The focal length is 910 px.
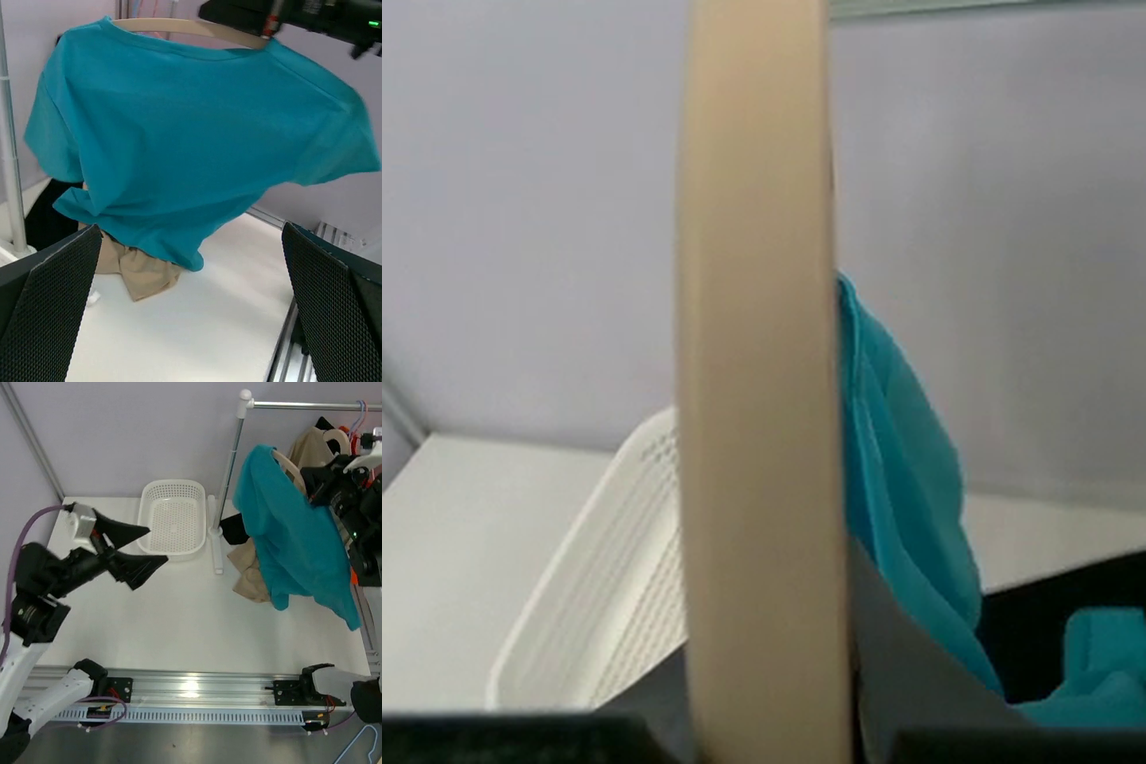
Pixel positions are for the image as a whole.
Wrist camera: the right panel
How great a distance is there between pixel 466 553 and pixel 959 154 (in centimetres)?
62.8

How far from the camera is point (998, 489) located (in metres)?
0.78

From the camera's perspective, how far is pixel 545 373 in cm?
92.8

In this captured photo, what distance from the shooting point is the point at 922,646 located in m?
0.09

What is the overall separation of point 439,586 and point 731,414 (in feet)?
3.01

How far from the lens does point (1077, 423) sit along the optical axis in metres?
0.71

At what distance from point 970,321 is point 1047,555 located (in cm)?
20.6

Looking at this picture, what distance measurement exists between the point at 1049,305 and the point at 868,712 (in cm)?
60.1

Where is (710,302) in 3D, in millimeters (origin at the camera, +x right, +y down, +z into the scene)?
(-4, -5, 63)

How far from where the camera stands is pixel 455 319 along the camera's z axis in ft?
3.02

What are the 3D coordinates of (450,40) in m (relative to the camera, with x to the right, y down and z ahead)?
(-0.222, -0.242, 0.675)

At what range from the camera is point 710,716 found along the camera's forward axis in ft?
0.20

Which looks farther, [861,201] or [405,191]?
[405,191]

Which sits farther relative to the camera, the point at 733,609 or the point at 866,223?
the point at 866,223

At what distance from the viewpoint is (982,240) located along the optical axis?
0.62 metres

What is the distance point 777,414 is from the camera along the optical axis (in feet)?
0.20

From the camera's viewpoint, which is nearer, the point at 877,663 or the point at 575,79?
the point at 877,663

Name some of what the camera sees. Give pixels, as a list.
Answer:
- hanger (766, 409)
